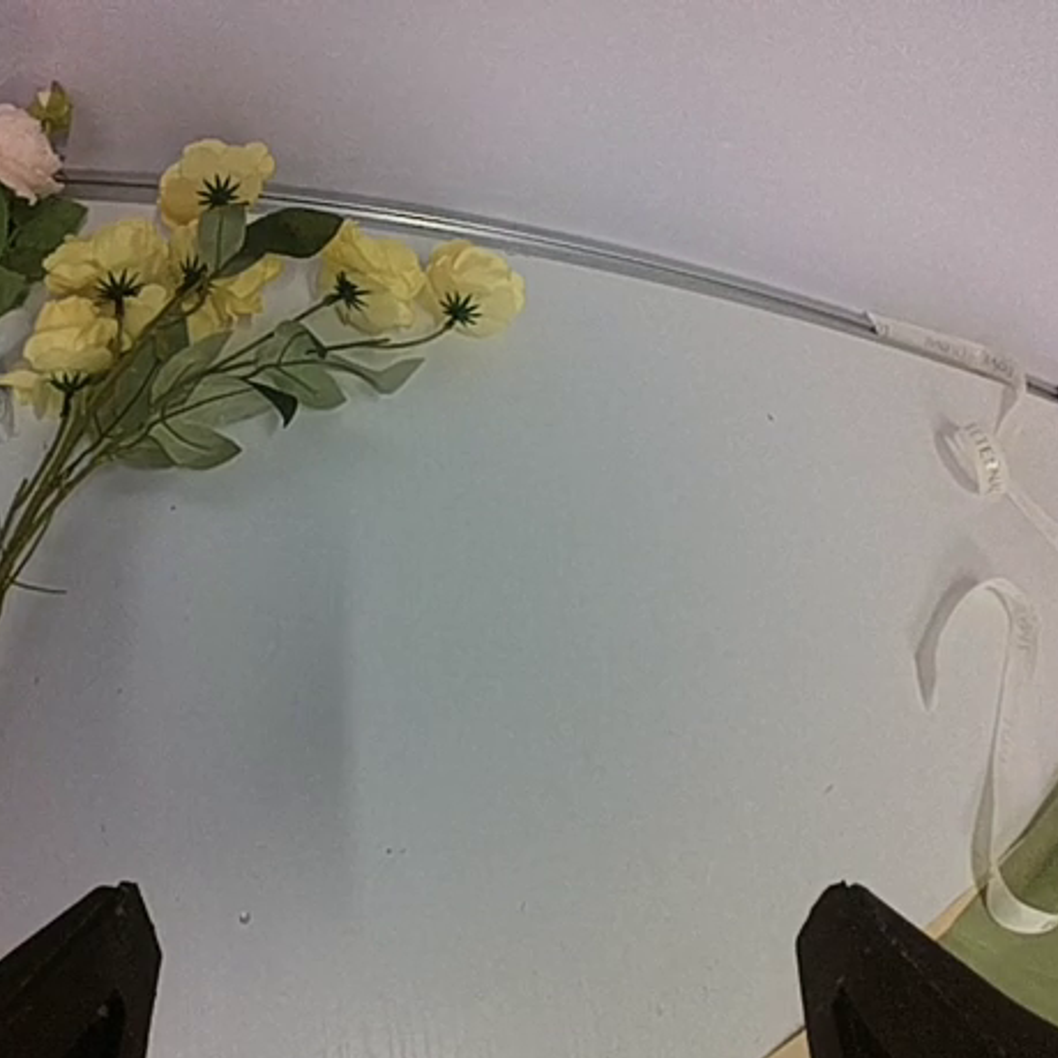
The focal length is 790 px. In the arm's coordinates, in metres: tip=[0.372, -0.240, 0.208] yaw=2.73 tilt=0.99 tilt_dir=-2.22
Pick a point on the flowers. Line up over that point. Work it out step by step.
Flowers: pixel (116, 259)
Spot straight below the gripper: (306, 930)
Error right in the picture ≈ -0.125 m
Error up in the picture ≈ 0.265 m
Picture right, in the arm's axes = (cos(yaw), sin(yaw)) = (cos(2.73), sin(2.73)) = (-0.916, 0.400)
Picture up, in the arm's axes = (-sin(yaw), cos(yaw)) = (-0.400, -0.916)
Move = error right * picture right + error up * picture up = -0.125 * (-0.916, 0.400) + 0.265 * (-0.400, -0.916) = (0.008, -0.293) m
Target = tip + move = (0.372, -0.240) + (0.008, -0.293) = (0.380, -0.533) m
Length of the move = sqrt(0.008^2 + (-0.293)^2) = 0.293 m
Lined up before the move (within 0.02 m)? 0.293 >= 0.02, so no
